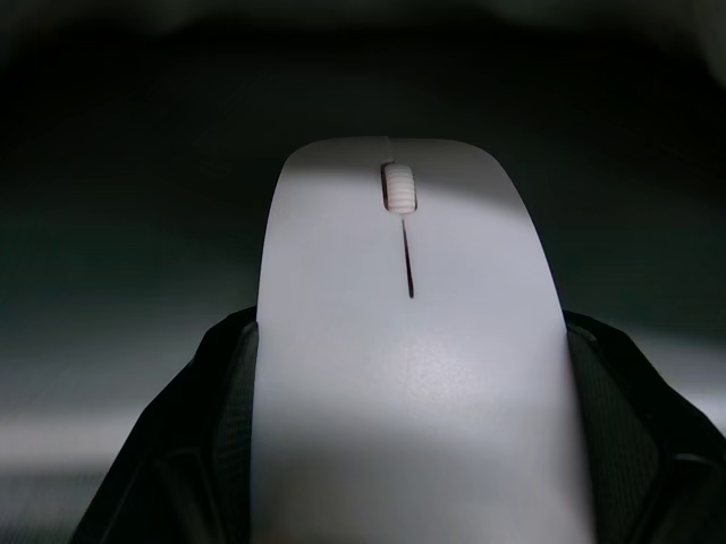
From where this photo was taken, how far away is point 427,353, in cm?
7.7
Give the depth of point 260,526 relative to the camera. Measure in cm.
6.7
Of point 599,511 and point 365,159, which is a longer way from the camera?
point 365,159
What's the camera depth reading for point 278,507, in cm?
6.7
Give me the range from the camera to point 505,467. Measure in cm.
7.0
